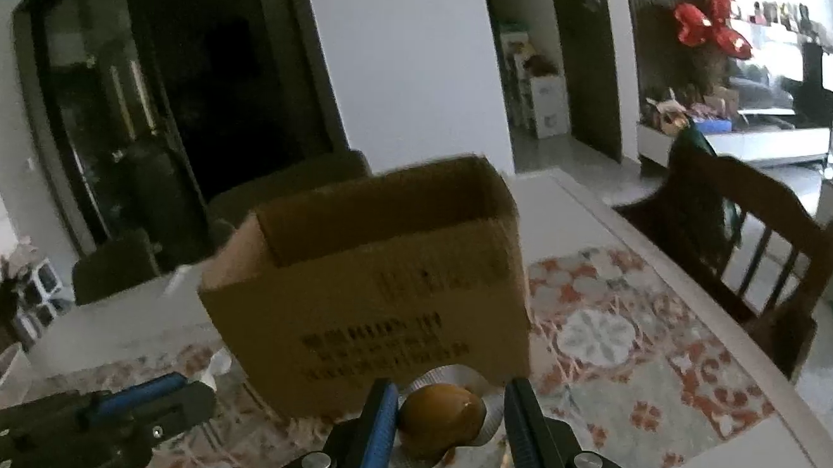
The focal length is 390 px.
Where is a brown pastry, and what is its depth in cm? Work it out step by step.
Location: (439, 417)
Endpoints: (422, 387), (454, 446)
Size in the image = sqrt((454 - 422)**2 + (446 - 387)**2) = 67 px
Physical size ~ 2.1 cm
Distance from the camera = focal length * physical size / size in the image = 390 * 2.1 / 67 = 12.2 cm
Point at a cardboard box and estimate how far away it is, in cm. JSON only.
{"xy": [344, 285], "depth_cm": 24.2}
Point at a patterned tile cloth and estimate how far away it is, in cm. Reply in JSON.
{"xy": [647, 388], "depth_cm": 27.9}
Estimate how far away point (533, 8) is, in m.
3.069
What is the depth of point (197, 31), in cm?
110.7
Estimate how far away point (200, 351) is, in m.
0.440
